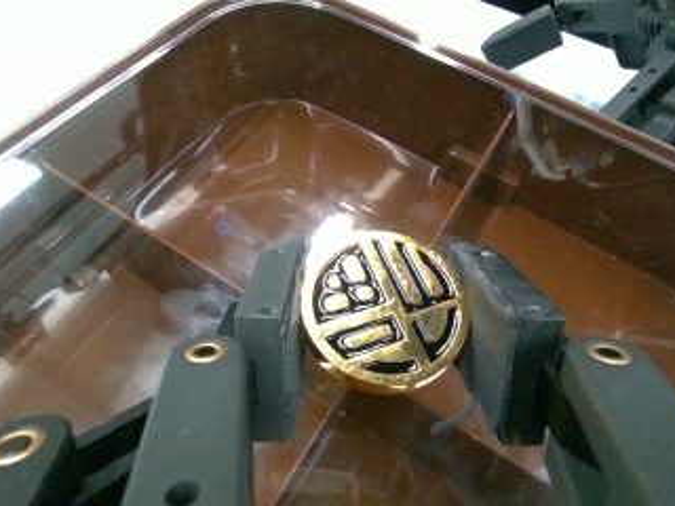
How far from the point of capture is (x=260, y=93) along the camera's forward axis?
23.4 centimetres

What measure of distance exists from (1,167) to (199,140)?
0.293 ft

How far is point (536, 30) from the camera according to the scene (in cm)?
25.2

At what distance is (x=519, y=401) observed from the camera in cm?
7.5

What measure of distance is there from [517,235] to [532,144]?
42 mm

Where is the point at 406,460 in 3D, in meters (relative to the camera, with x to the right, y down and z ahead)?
(0.024, 0.073, 0.160)

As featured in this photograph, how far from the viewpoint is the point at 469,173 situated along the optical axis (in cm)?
21.3

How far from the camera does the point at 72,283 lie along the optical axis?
0.179 m

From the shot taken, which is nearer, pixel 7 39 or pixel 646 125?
pixel 646 125

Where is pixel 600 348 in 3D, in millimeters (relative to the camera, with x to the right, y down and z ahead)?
(40, 15, 69)

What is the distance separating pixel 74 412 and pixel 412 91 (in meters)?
0.184

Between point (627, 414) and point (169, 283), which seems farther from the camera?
point (169, 283)

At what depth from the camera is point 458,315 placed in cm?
8.9

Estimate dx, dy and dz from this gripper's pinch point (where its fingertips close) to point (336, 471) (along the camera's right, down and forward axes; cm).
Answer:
(-1.1, 6.8, 4.4)

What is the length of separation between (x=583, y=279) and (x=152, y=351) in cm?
18.1

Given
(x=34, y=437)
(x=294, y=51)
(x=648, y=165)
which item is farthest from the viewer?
(x=294, y=51)

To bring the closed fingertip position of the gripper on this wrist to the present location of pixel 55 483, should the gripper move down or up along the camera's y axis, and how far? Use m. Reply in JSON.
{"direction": "down", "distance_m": 0.019}

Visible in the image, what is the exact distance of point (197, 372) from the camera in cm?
6.4

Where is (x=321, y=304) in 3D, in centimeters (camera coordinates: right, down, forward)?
(-0.3, 1.0, 8.9)

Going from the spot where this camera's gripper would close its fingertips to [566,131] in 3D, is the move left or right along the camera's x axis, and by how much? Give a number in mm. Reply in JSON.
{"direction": "right", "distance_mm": 79}

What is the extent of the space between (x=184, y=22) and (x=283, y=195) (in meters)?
0.082

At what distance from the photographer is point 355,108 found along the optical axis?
0.227m

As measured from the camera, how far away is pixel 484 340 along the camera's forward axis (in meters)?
0.082

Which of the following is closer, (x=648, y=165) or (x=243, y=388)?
(x=243, y=388)

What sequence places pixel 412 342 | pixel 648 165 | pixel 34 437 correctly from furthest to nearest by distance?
pixel 648 165, pixel 412 342, pixel 34 437

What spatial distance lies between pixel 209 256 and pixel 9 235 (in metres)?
0.070

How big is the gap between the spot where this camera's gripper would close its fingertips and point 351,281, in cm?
2.2
